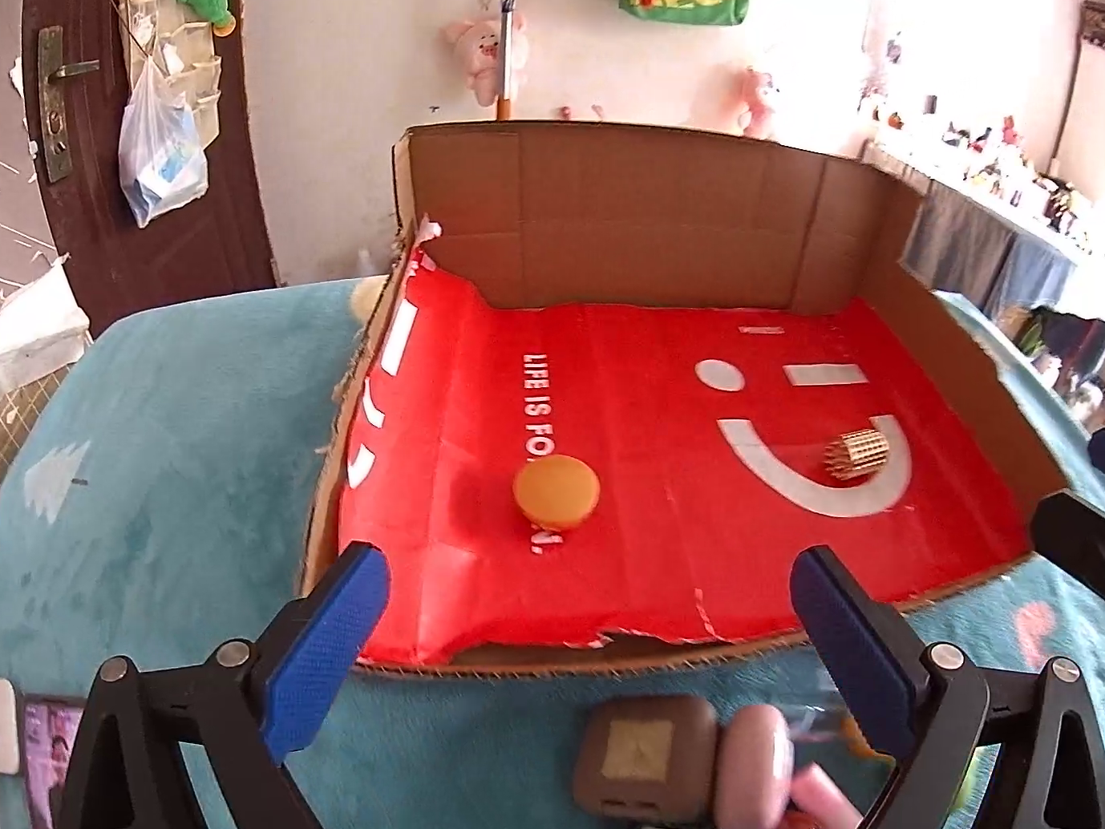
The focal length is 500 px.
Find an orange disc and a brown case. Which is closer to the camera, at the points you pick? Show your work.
Orange disc: pixel (557, 488), depth ≈ 22.1 cm
Brown case: pixel (646, 759), depth ≈ 13.3 cm
Comparison: 13.3 < 22.1
Closer to the camera: brown case
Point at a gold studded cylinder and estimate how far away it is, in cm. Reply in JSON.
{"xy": [856, 455], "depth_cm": 24.2}
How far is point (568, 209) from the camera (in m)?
0.307
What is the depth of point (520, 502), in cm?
21.4
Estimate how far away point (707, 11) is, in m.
0.872
